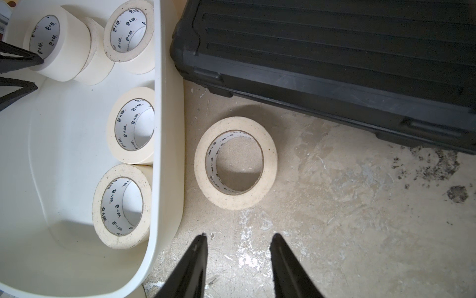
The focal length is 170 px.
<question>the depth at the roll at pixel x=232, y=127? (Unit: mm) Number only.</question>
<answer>225</answer>
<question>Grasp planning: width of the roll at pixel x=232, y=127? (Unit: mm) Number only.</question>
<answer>112</answer>
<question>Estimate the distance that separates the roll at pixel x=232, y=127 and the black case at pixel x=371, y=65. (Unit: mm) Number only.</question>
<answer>155</answer>
